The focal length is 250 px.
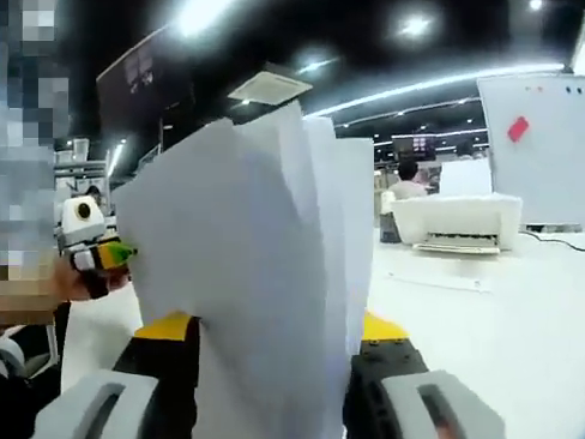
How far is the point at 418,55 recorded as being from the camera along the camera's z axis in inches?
100.94

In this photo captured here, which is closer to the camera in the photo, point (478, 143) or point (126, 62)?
point (126, 62)

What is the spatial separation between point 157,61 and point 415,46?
3.116 meters

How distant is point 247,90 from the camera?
3165 millimetres

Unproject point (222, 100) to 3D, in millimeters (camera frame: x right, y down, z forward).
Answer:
(-1118, -1942, 3669)

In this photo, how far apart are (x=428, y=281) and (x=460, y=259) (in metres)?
0.178

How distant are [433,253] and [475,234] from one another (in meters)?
0.157

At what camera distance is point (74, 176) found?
3.298 m

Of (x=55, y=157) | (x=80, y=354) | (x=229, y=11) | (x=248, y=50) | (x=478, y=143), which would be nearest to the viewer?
(x=80, y=354)

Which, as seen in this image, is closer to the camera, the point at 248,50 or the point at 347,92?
the point at 248,50

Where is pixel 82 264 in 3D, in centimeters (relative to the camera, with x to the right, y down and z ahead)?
(-22.9, 5.5, 20.4)

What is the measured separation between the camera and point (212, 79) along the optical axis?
3.027 metres

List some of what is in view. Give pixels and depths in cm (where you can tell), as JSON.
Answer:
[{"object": "papers", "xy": [257, 262]}, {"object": "whiteboard", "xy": [550, 148]}, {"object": "printer", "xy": [460, 223], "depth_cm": 62.1}]

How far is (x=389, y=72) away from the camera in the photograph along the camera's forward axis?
3.078 m

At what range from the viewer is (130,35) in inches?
65.79

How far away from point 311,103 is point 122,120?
382.8cm

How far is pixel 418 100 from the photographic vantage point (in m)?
4.008

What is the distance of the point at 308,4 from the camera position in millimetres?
1766
